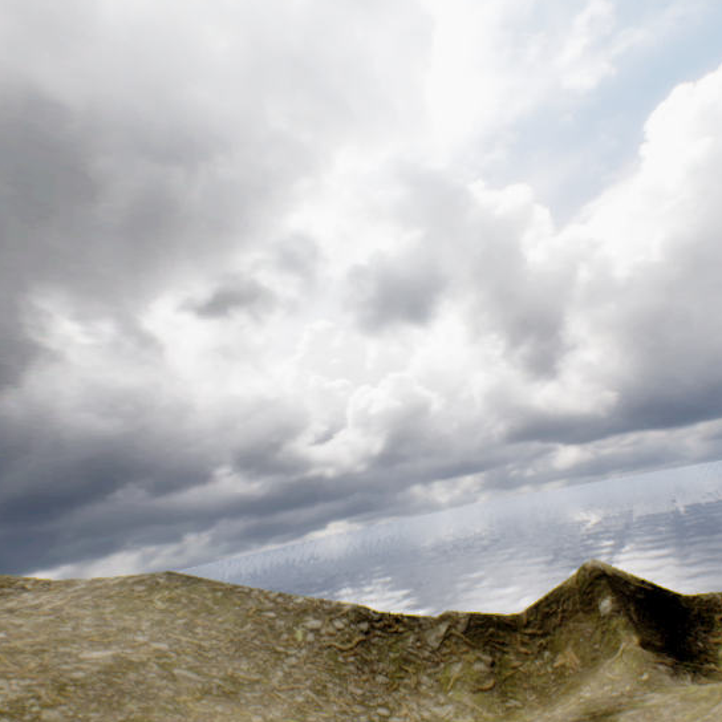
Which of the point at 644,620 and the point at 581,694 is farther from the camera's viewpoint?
the point at 644,620

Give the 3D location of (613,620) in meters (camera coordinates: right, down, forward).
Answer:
(14.27, 14.68, 23.34)

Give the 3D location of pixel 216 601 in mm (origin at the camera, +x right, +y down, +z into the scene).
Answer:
(-9606, 16455, 29361)

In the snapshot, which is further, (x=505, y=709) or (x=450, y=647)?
(x=450, y=647)

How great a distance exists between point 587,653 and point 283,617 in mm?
18192

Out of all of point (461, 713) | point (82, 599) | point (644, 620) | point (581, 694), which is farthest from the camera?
point (82, 599)

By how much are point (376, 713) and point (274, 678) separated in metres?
5.27

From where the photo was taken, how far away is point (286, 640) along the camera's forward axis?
25894mm

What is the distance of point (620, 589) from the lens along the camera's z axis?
25.2 meters

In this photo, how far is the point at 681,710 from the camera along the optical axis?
12.9m

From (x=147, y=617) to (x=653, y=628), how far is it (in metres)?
28.4

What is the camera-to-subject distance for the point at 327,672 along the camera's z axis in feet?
76.8

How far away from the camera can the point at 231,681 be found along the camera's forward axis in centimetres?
1979

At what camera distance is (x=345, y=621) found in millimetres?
28180

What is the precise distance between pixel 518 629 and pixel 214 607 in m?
19.7

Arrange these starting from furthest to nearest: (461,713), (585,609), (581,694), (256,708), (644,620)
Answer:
1. (585,609)
2. (644,620)
3. (461,713)
4. (581,694)
5. (256,708)

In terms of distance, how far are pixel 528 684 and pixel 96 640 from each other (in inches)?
864

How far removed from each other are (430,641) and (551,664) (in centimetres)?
710

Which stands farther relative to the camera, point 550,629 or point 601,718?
point 550,629

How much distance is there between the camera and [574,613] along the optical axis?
2529 cm

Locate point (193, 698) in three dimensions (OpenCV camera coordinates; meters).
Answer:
(-6.46, 13.25, 16.99)

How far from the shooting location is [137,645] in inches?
810

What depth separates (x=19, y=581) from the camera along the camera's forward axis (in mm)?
35013
